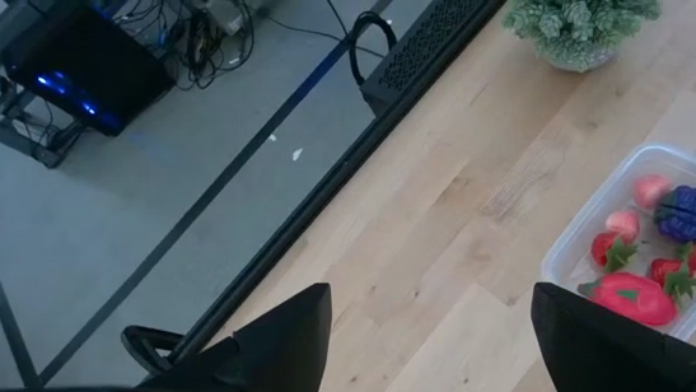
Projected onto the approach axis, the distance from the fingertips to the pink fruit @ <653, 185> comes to 27.7 centimeters.
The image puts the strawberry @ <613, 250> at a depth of 36.5 centimeters.
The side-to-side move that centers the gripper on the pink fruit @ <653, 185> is 22.6 centimeters to the right.
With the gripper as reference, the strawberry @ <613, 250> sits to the right.
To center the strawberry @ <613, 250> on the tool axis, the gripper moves 18.1 centimeters to the right and 8.4 centimeters down.
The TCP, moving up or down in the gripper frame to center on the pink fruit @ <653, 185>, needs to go 3.3 centimeters down.
